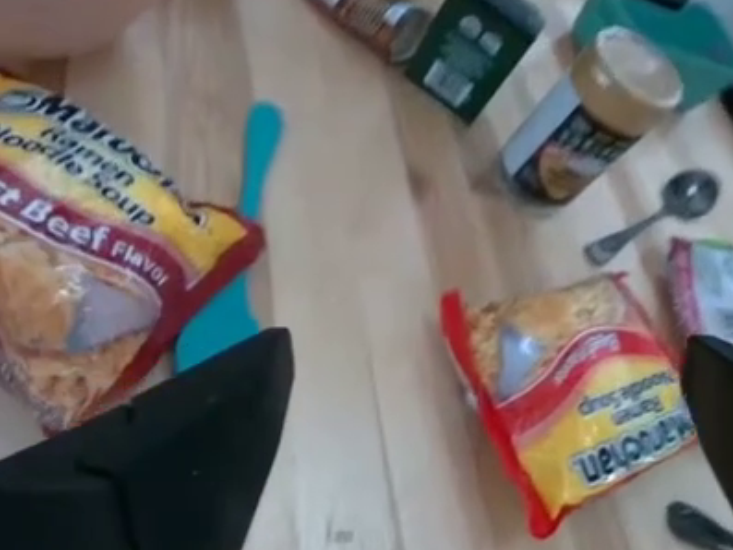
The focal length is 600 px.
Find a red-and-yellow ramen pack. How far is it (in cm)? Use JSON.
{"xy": [30, 253], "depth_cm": 19.0}
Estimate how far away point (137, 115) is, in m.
0.296
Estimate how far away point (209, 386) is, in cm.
8.0
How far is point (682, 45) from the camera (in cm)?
58.6
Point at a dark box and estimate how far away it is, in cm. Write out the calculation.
Location: (473, 41)
Edges: (436, 16), (510, 71)
Size in the image = sqrt((510 - 436)^2 + (71 - 16)^2) = 92 px
Real size ≈ 5.7 cm
Depth = focal length * real size / size in the image = 600 * 5.7 / 92 = 37.2 cm
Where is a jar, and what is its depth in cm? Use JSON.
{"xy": [595, 115], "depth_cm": 32.6}
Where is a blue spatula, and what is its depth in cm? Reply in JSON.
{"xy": [222, 323], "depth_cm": 25.5}
